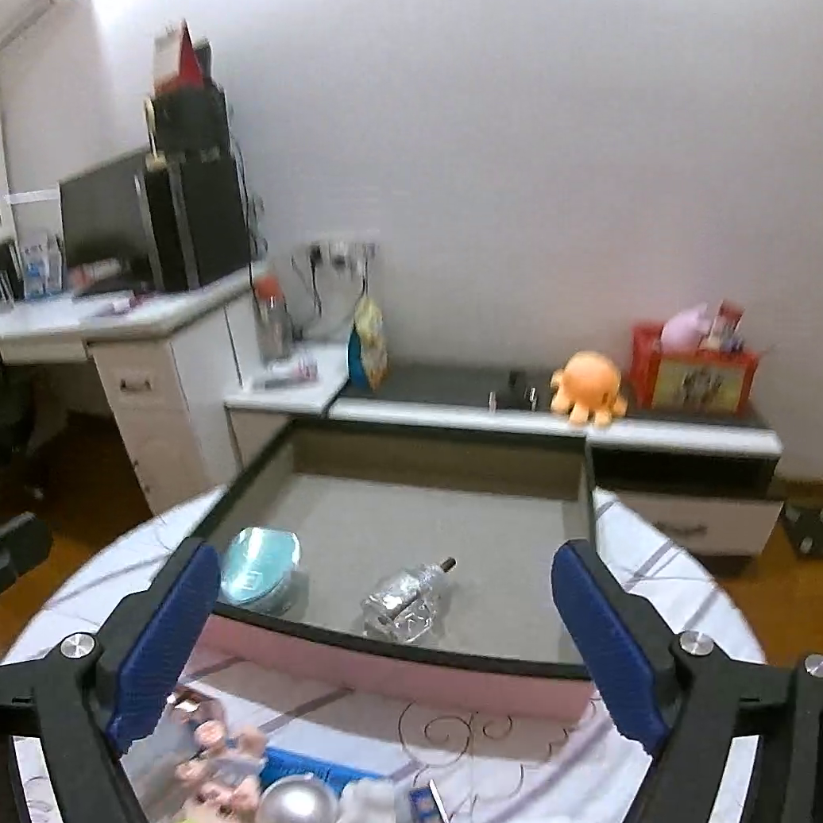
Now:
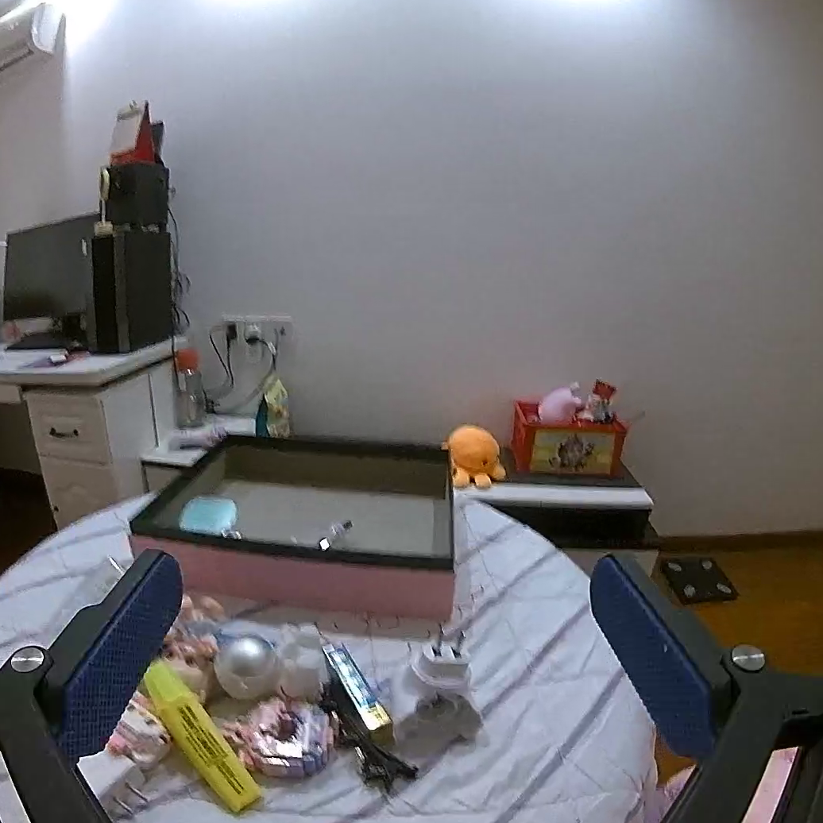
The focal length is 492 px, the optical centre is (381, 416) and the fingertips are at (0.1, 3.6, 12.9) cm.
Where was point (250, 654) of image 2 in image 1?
[303, 816]
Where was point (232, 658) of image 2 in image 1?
[278, 819]
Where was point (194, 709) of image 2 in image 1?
out of view
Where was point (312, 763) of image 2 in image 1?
out of view
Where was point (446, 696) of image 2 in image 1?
out of view
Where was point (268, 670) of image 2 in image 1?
out of view
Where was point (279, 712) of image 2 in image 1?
out of view
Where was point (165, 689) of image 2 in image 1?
out of view
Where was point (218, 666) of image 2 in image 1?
out of view
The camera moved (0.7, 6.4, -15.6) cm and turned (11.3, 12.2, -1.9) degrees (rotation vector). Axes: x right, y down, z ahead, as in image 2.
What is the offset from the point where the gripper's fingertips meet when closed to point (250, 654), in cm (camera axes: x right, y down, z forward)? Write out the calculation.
In image 1: (303, 816)
Lens distortion: too large to triangulate
Estimated depth ≈ 27.1 cm
Right of the camera ≈ -8.1 cm
Down from the camera ≈ 14.7 cm
From the fingertips = (right, down, depth) - fingertips = (-8.1, 14.7, 27.1) - (0.1, 3.6, 12.9) = (-8.2, 11.1, 14.2) cm
Would closing now pinch that exact spot? no
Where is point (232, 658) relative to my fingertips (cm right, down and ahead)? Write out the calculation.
In image 1: (278, 819)
Lens distortion: too large to triangulate
Estimated depth ≈ 26.7 cm
Right of the camera ≈ -9.2 cm
Down from the camera ≈ 15.0 cm
From the fingertips = (right, down, depth) - fingertips = (-9.2, 15.0, 26.7) - (0.1, 3.6, 12.9) = (-9.3, 11.4, 13.8) cm
Would closing now pinch that exact spot? no
